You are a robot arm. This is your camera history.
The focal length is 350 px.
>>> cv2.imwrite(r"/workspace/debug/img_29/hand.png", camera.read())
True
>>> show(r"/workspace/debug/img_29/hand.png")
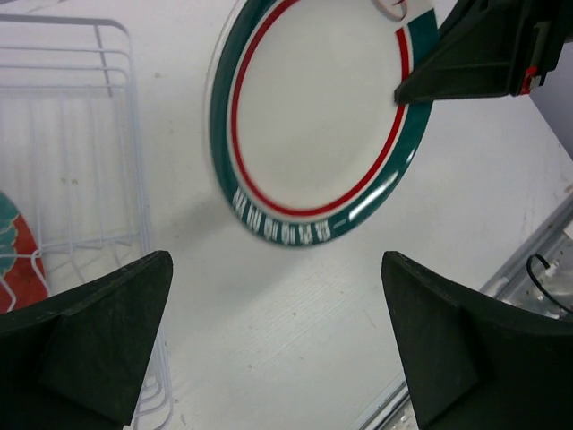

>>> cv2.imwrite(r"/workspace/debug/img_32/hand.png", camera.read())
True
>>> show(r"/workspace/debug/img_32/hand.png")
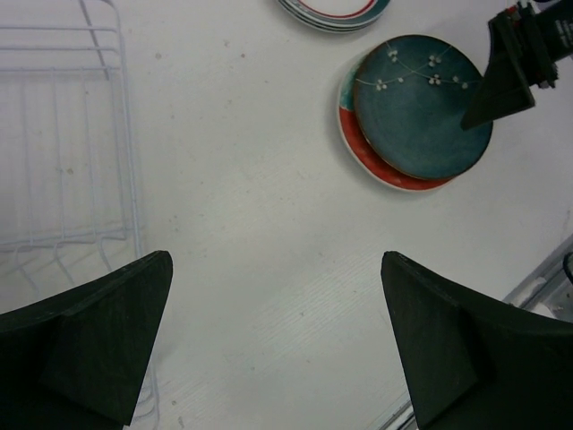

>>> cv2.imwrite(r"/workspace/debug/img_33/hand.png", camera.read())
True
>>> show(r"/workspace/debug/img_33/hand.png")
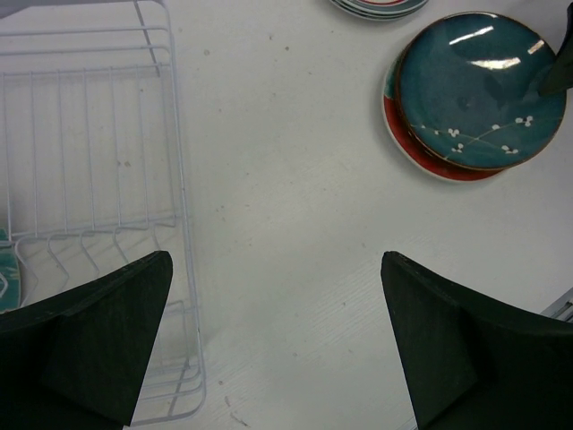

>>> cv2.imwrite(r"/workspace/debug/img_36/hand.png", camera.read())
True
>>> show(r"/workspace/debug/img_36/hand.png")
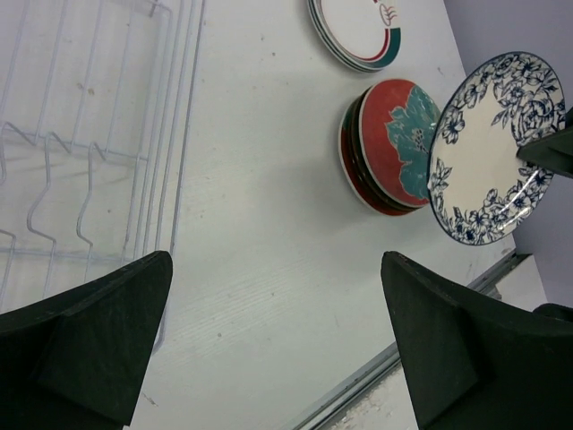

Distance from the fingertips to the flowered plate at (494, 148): 0.373 meters.
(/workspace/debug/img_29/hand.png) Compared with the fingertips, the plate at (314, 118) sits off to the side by 0.024 meters to the right.
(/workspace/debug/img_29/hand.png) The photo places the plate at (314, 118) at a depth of 0.255 meters.
